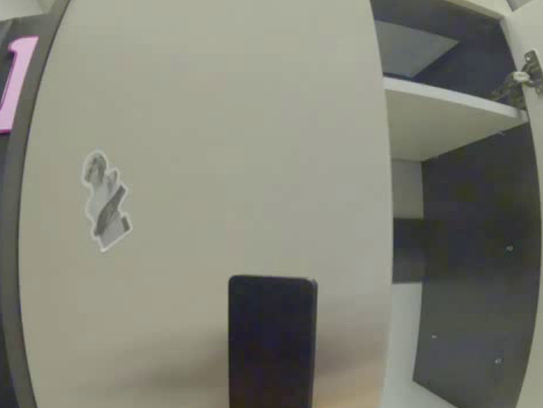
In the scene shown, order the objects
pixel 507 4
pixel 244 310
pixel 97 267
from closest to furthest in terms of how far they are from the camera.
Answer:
pixel 244 310 < pixel 97 267 < pixel 507 4

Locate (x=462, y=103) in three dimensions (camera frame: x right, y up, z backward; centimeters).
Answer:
(19.8, 12.2, -33.7)

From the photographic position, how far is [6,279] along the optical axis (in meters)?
0.217

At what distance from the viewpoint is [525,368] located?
307mm

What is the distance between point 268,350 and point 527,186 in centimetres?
38.1

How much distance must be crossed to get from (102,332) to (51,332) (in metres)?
0.044

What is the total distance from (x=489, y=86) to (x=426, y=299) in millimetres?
383

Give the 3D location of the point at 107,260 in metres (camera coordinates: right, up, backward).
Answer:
(-0.109, -0.041, -0.225)

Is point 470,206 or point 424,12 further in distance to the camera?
point 470,206

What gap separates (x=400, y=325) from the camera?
0.557 m

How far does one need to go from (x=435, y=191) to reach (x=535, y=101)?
25.4 centimetres

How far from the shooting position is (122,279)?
0.223 meters

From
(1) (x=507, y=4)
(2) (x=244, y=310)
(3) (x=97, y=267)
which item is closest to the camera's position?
(2) (x=244, y=310)

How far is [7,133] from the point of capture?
69.7cm

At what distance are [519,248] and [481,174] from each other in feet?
0.426

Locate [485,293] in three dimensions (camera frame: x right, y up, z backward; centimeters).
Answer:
(27.9, -12.5, -40.9)

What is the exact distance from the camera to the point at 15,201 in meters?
0.228

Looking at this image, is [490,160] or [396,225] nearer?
[490,160]

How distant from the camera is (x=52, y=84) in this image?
0.244m

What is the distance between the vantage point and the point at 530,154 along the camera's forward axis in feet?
1.121

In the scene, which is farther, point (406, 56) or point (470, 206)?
point (406, 56)

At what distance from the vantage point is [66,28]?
25.4 centimetres

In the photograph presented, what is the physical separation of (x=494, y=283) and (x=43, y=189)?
49.0 cm
